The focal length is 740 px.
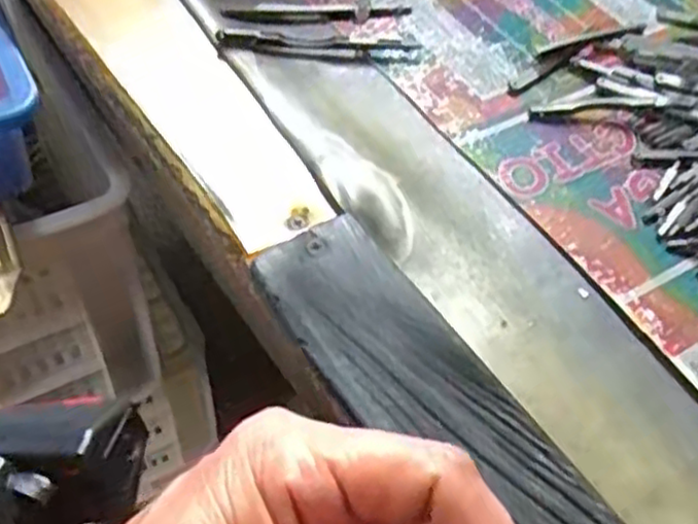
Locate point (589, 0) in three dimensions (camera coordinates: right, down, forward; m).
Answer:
(0.137, -0.149, 0.425)

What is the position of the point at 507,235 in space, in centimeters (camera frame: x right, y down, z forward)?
(6.7, -1.1, 31.6)

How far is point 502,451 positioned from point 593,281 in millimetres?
92

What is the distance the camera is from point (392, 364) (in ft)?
0.875

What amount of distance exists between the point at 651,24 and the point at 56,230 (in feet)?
1.205

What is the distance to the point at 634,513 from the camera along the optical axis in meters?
0.247

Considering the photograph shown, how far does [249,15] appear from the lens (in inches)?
15.04

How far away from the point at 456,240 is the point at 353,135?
71 millimetres

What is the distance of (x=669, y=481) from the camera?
256 millimetres

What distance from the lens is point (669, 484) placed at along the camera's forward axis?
256 mm

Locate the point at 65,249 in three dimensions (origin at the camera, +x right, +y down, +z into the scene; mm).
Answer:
(-181, -8, 469)

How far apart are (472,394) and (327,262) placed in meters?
0.077

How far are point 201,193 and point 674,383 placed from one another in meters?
0.202

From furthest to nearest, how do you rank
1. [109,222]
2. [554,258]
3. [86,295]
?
[86,295] → [109,222] → [554,258]

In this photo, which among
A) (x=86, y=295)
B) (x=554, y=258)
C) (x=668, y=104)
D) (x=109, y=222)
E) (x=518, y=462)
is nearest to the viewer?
(x=518, y=462)

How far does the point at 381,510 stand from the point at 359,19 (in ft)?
0.980

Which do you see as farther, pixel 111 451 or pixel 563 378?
pixel 563 378

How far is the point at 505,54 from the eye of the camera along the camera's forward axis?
39.3 centimetres

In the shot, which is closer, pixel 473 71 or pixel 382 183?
pixel 382 183

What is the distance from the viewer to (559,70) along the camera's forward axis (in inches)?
15.09

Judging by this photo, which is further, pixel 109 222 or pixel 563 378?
pixel 109 222

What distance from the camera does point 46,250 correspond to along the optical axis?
0.458 metres

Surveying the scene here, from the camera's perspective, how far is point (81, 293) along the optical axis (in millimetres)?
528
